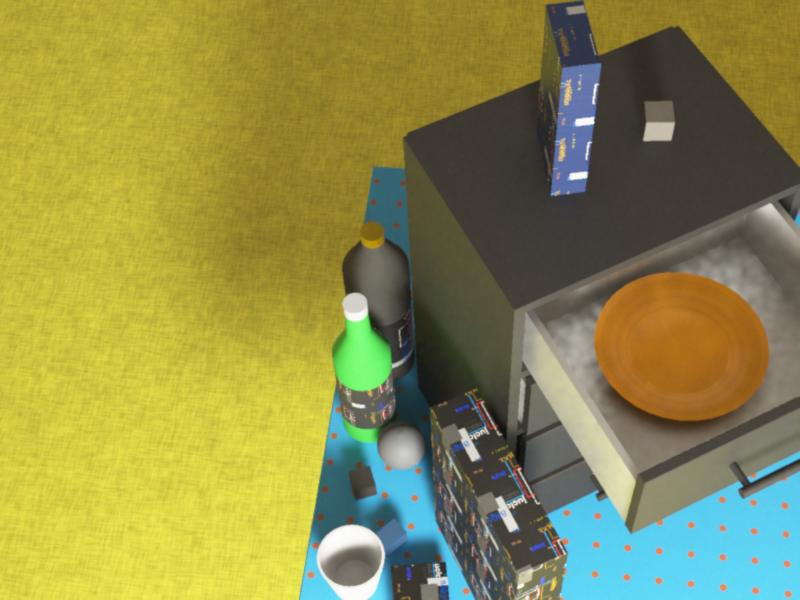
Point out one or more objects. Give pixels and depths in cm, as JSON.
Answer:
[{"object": "block", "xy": [391, 536], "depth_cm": 172.4}, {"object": "bottle", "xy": [383, 291], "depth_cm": 168.2}]

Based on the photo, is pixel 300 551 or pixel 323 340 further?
pixel 323 340

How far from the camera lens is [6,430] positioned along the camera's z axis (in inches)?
100.85

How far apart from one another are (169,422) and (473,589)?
1.040 metres

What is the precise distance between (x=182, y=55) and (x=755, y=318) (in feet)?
6.560

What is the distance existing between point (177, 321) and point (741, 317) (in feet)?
4.983

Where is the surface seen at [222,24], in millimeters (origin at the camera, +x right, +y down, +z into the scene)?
(-425, -660, 3137)

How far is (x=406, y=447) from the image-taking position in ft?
5.755

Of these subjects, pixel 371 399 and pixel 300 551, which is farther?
pixel 300 551

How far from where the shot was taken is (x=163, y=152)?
9.608 feet

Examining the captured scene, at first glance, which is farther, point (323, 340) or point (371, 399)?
point (323, 340)

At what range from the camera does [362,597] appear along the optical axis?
5.530 ft

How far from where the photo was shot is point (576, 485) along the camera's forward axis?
1708 mm

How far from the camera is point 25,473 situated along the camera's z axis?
98.79 inches

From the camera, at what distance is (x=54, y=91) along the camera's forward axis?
3042mm

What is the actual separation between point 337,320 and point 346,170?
38.9 centimetres

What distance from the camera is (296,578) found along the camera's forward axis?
2.372 m

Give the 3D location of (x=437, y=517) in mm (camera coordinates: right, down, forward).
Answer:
(50, 288, 1733)
